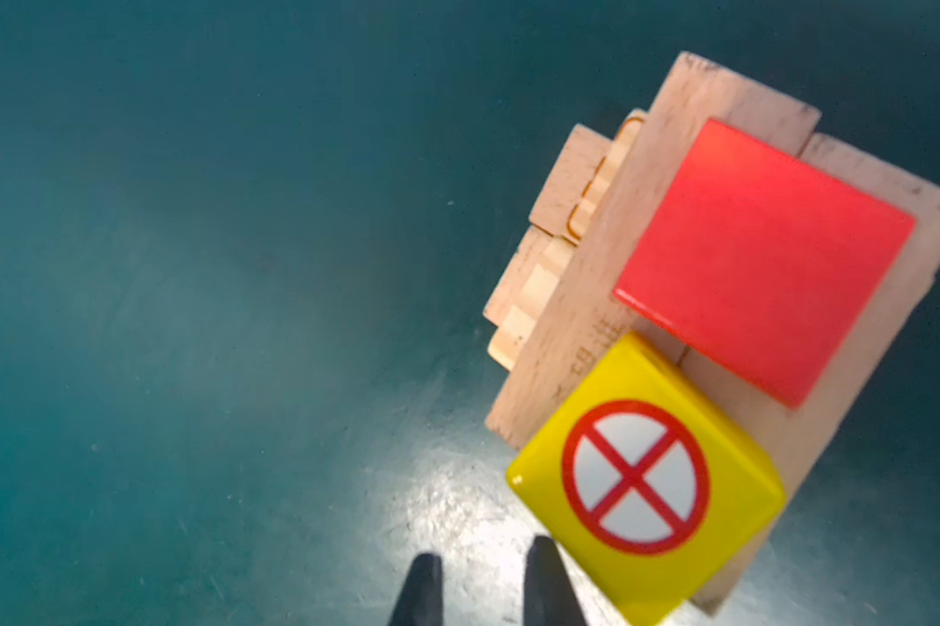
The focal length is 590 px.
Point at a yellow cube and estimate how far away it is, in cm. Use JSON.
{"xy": [644, 477], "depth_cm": 8.6}
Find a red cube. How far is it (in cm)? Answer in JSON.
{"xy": [767, 251], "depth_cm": 8.6}
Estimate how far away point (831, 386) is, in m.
0.095
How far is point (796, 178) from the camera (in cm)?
8.5
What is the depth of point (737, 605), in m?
0.138
